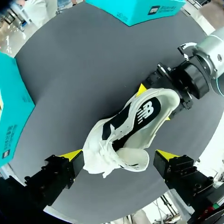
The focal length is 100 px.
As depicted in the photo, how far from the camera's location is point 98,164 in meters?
0.206

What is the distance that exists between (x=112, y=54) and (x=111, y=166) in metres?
0.298

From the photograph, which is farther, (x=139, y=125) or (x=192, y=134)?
(x=192, y=134)

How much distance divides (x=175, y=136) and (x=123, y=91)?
0.241 m

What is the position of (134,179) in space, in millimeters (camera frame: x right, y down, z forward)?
(78, 245, 291)

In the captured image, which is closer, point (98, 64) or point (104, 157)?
point (104, 157)

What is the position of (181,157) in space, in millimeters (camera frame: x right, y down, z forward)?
(59, 39, 62)

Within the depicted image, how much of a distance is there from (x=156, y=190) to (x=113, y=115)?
0.390 m

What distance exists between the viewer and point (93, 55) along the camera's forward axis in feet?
0.844

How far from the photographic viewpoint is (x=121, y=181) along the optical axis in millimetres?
288

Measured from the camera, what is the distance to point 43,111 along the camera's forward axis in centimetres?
25.9

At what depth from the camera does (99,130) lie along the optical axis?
235 mm

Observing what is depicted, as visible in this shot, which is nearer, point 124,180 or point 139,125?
point 139,125

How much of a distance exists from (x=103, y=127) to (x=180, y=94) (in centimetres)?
19.9

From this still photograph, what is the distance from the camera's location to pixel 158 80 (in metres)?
0.208

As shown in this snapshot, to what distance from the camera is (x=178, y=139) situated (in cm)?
29.1

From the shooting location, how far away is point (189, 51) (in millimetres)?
144
